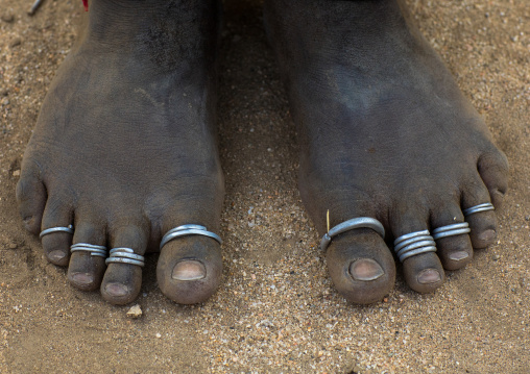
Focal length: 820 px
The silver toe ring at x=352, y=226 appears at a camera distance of 34.5 centimetres.
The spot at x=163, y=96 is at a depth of 36.8 centimetres.
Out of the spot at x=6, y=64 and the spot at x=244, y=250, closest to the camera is the spot at x=244, y=250.
